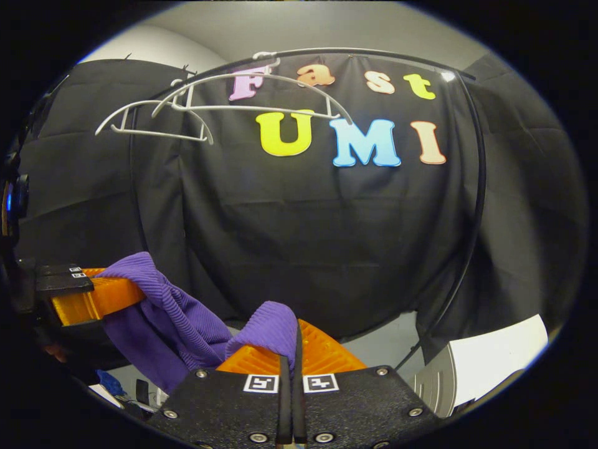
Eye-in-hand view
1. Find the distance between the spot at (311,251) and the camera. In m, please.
1.013 m
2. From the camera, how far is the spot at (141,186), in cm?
73.3 cm
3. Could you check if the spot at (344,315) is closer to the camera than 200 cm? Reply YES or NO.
YES
